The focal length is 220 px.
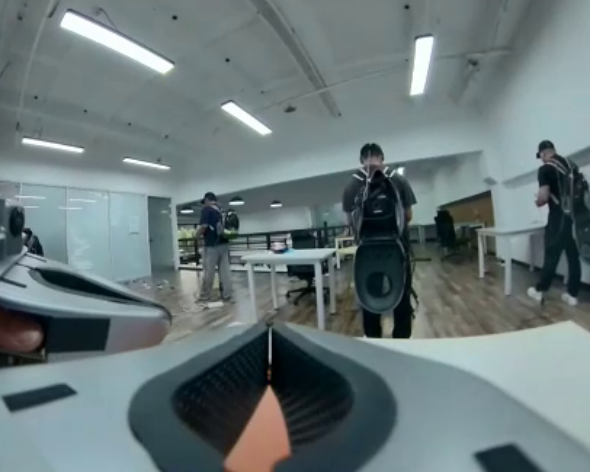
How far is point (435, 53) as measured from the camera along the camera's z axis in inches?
89.23

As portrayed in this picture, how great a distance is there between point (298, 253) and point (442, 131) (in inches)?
144.92

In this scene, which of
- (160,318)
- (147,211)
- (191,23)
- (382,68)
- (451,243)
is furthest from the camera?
(147,211)

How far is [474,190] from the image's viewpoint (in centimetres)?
390.6

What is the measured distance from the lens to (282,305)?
110.01 inches

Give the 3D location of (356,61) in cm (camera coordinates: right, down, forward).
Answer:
(99.7, -260.0, 269.8)

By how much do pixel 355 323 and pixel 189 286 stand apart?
329.3 cm

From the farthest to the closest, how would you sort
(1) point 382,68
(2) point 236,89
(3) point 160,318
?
(2) point 236,89 → (1) point 382,68 → (3) point 160,318

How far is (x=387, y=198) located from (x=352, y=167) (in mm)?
3183

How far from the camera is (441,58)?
227.9 cm

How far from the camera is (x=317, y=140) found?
4.451 metres

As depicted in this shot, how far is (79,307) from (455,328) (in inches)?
91.15

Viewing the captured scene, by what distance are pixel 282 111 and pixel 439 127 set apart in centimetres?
309.1

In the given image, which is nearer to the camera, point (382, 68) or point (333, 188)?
point (382, 68)

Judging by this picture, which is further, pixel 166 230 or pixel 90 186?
pixel 166 230

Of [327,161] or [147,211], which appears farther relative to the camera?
[147,211]

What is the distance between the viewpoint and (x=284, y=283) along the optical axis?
3.801 meters

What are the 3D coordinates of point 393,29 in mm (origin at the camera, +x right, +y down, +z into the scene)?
(1347, -2604, 2031)

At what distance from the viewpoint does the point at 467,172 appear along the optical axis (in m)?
4.080

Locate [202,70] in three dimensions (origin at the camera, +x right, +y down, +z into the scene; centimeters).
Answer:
(-138.2, -254.1, 263.4)

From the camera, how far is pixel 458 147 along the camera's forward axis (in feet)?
11.254

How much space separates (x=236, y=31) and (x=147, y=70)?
1543 mm

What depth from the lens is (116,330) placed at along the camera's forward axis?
0.294ft
